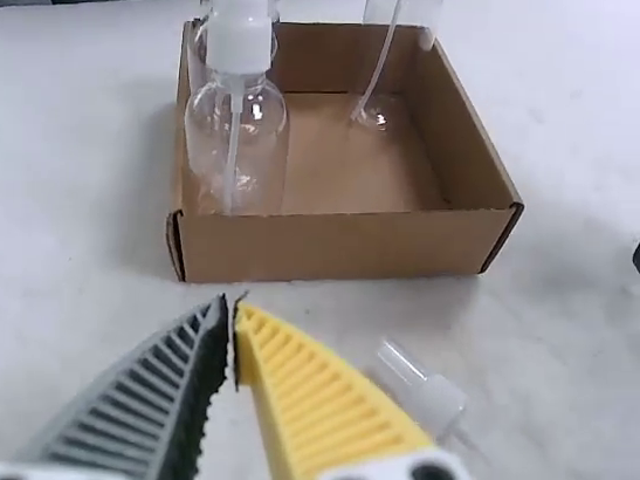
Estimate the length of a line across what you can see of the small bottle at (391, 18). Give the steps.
True size ≈ 4.6 cm
Edges: (364, 13), (435, 28)
Size in pixels = √((435 - 364)² + (28 - 13)²) = 73 px
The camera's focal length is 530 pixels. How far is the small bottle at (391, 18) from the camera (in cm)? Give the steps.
Depth = focal length × true size / size in pixels = 530 × 4.6 / 73 = 33.4 cm
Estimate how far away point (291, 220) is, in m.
0.247
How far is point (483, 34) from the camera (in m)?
0.434
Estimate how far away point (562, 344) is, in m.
0.254
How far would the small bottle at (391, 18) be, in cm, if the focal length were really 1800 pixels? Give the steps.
Depth = focal length × true size / size in pixels = 1800 × 4.6 / 73 = 113.4 cm
